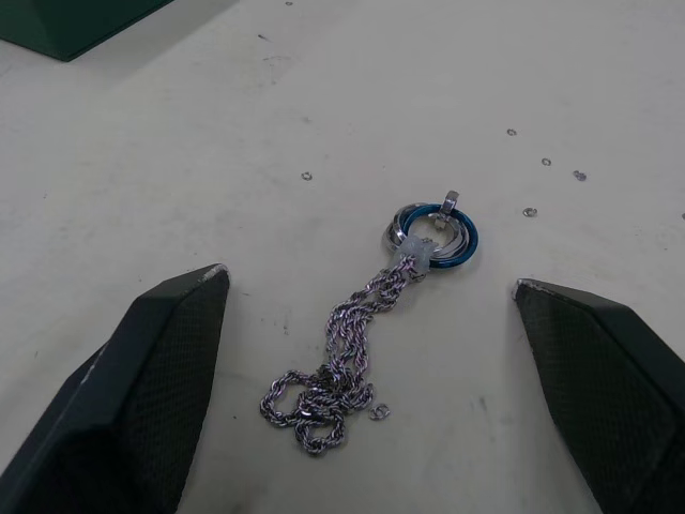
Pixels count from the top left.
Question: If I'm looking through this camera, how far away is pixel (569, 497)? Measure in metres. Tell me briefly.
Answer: It's roughly 0.079 meters from the lens.

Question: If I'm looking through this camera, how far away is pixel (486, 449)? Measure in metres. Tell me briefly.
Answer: It's roughly 0.085 meters from the lens.

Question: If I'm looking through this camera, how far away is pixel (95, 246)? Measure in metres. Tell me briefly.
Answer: It's roughly 0.110 meters from the lens.

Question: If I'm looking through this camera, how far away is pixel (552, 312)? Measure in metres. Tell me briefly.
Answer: It's roughly 0.086 meters from the lens.

